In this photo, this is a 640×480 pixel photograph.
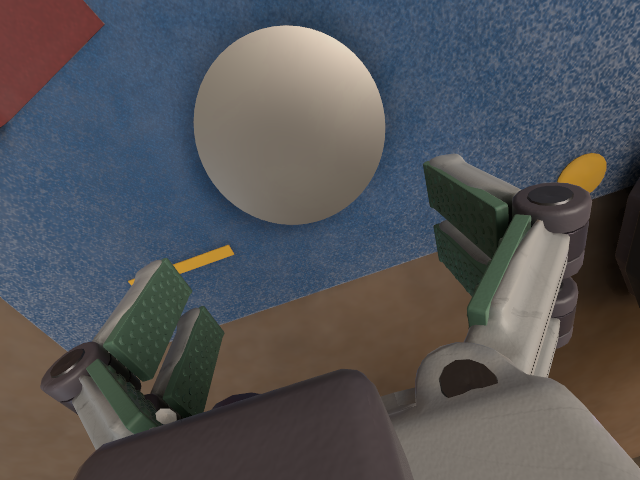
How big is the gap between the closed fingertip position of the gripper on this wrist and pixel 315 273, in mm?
331

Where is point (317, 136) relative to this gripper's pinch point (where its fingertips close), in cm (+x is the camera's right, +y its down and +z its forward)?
(0.1, -11.8, 18.1)

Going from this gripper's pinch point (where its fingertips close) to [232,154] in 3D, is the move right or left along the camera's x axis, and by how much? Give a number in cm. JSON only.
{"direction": "left", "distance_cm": 8.9}

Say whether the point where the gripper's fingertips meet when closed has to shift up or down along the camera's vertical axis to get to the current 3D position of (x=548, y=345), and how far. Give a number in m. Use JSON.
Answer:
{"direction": "down", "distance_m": 0.020}

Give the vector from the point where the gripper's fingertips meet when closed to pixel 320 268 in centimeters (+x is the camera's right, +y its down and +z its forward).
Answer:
(0.5, 3.6, 32.4)

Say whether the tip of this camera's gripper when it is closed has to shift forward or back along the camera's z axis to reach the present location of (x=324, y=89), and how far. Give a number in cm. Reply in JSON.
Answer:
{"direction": "forward", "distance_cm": 15.9}

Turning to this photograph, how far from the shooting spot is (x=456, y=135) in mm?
377

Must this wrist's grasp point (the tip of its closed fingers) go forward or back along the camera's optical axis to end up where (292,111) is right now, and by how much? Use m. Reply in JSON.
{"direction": "forward", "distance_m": 0.166}

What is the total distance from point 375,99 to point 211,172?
189 mm

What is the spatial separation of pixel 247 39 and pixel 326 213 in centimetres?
19.1

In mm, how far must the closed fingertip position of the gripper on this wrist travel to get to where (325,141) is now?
217

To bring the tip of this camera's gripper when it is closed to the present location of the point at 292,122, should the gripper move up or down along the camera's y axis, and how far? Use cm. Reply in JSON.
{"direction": "up", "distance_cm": 12.9}

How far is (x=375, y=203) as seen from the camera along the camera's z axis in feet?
1.36

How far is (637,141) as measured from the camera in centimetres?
40.7

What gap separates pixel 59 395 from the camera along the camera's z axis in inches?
3.18

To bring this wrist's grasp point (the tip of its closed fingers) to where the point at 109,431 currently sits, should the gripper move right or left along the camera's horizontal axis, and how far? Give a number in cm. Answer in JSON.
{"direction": "left", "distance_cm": 4.3}

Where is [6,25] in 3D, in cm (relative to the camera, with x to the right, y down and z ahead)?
(-29.4, -20.1, 28.0)

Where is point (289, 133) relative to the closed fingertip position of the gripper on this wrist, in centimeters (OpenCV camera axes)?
(-2.8, -12.0, 17.7)

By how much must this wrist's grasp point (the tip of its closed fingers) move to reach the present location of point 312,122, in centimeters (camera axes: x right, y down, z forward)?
(-0.4, -13.0, 17.4)

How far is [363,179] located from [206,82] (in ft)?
0.62
